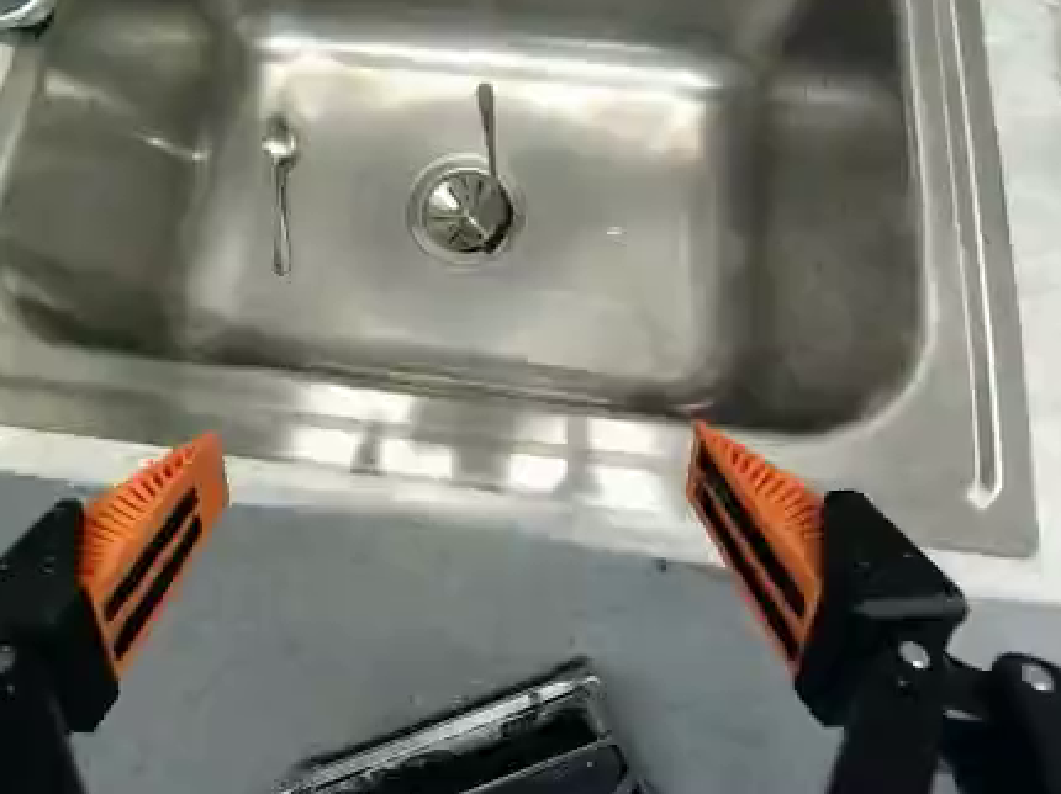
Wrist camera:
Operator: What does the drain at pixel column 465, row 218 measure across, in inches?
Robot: ~4.4 in.
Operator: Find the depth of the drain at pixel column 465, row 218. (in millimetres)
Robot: ~576 mm.
